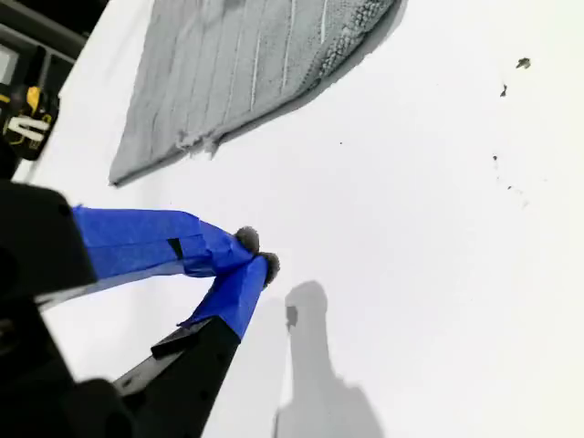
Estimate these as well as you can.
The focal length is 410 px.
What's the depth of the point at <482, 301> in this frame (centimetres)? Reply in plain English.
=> Seen from the camera, the point at <482, 301> lies at a depth of 11.2 cm.
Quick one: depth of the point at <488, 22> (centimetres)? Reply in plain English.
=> The camera sees the point at <488, 22> at a depth of 13.2 cm.
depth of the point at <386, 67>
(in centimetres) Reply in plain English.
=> The point at <386, 67> lies at roughly 15.9 cm from the camera.
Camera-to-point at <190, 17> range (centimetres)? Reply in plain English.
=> Measured from the camera, the point at <190, 17> is 31.5 cm away.
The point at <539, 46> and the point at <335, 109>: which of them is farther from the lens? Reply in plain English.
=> Of the point at <539, 46> and the point at <335, 109>, the more distant from the viewpoint is the point at <335, 109>.
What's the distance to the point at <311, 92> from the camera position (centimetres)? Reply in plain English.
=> The z-distance from the camera to the point at <311, 92> is 18.9 cm.
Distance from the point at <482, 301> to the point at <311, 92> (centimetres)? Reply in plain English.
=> Measured point to point, the point at <311, 92> and the point at <482, 301> are 12.0 cm apart.
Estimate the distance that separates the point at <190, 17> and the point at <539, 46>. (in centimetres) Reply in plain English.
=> A string stretched from the point at <190, 17> to the point at <539, 46> would measure 26.8 cm.
